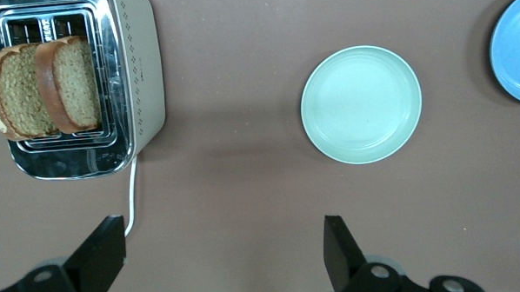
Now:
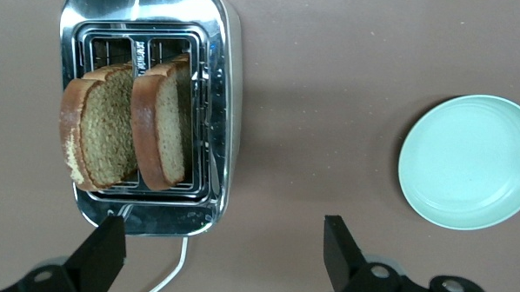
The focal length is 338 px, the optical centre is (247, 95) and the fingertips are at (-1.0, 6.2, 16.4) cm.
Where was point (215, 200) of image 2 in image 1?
[123, 142]
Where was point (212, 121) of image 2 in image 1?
[110, 76]
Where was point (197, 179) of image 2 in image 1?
[106, 125]
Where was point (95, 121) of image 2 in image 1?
[12, 82]
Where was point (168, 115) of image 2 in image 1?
[71, 73]
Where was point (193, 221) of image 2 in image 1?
[107, 161]
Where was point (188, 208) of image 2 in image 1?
[101, 150]
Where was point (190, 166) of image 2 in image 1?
[99, 116]
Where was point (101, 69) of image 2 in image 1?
[18, 45]
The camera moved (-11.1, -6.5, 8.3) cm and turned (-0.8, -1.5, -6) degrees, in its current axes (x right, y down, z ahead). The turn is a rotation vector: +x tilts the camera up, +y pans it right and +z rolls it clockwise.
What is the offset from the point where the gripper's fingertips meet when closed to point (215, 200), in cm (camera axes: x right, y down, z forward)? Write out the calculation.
In image 1: (123, 142)
Lens distortion: small
Corrected for the turn = (123, 142) rotated by (0.8, 1.5, 6) degrees = (129, 124)
Disparity in x = 129 - 215 = -86 px
Pixels from centre = 129 - 247 = -118 px
Depth = (focal length * move right - pixels from centre * move ahead) / disparity = (338 * (-11.1) - (-118) * 8.3) / (-86) = (-3751.8 - (-979.4)) / (-86) = -2772.4 / (-86) = 32.2 cm
Right of the camera = (x - centre x) * depth / focal length = (215 - 247) * 32.2 / 338 = -3.0 cm
Down from the camera = (y - centre y) * depth / focal length = (200 - 95) * 32.2 / 338 = 10.0 cm
Offset = (right, down, depth) - fingertips = (-3.0, 10.0, 32.2) - (-1.0, 6.2, 16.4) = (-2.0, 3.8, 15.8) cm
If I closed now, would that point be between the fingertips? no
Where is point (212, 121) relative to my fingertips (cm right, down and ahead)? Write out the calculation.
In image 1: (110, 76)
Lens distortion: small
Corrected for the turn = (110, 76) rotated by (0.8, 1.5, 6) degrees = (123, 58)
Disparity in x = 123 - 212 = -89 px
Pixels from centre = 123 - 247 = -124 px
Depth = (focal length * move right - pixels from centre * move ahead) / disparity = (338 * (-11.1) - (-124) * 8.3) / (-89) = (-3751.8 - (-1029.2)) / (-89) = -2722.6 / (-89) = 30.6 cm
Right of the camera = (x - centre x) * depth / focal length = (212 - 247) * 30.6 / 338 = -3.2 cm
Down from the camera = (y - centre y) * depth / focal length = (121 - 95) * 30.6 / 338 = 2.4 cm
Offset = (right, down, depth) - fingertips = (-3.2, 2.4, 30.6) - (-1.0, 6.2, 16.4) = (-2.2, -3.8, 14.2) cm
If I closed now, would that point be between the fingertips? no
